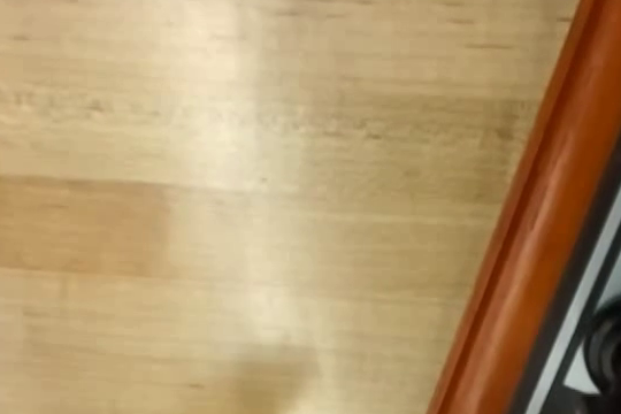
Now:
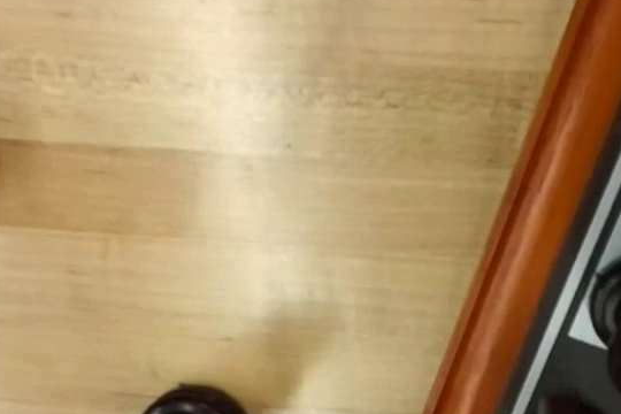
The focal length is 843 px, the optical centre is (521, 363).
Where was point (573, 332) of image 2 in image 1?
[568, 381]
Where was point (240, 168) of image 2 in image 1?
[211, 203]
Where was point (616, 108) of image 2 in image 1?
[616, 140]
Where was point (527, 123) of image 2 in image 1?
[519, 155]
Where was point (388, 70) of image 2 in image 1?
[369, 99]
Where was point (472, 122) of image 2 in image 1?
[459, 154]
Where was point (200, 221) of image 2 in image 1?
[167, 259]
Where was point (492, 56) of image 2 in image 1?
[481, 84]
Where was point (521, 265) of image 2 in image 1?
[512, 308]
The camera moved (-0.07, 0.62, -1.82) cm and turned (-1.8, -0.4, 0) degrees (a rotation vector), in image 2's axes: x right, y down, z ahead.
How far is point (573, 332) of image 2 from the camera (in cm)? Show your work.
In image 1: (568, 381)
Lens distortion: small
Without the rotation = (568, 381) rotated by (1.8, 0.4, 0) degrees = (574, 355)
Parallax in y = 355 - 332 = 23 px
Pixels from centre = 355 - 363 = -8 px
Depth = (focal length × move down - pixels from centre × move ahead) / parallax = (843 × 0.62 - (-8) × (-1.82)) / 23 = (522.66 - 14.56) / 23 = 508.1 / 23 = 22.1 cm
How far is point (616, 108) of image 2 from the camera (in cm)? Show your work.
In image 1: (616, 140)
Lens distortion: small
Without the rotation = (616, 140) rotated by (1.8, 0.4, 0) degrees = (623, 111)
Parallax in x = 623 - 616 = 7 px, too small to triangulate
Estimated depth ≈ 20.9 cm
